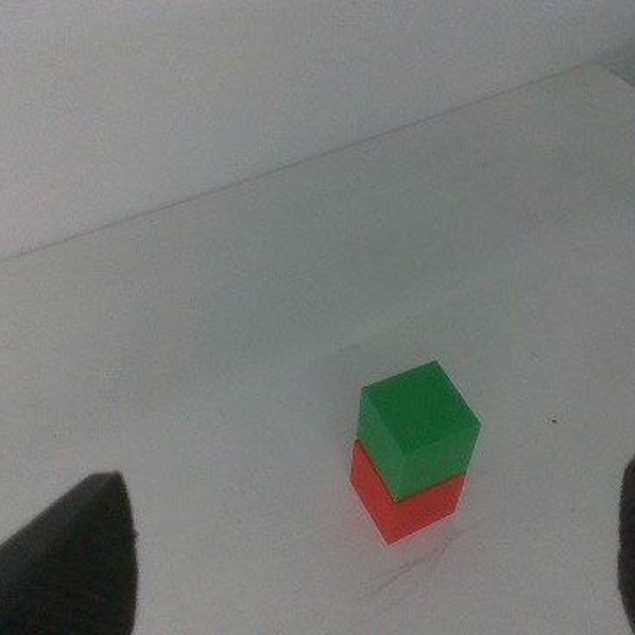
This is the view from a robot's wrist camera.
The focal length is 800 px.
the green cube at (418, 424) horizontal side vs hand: right
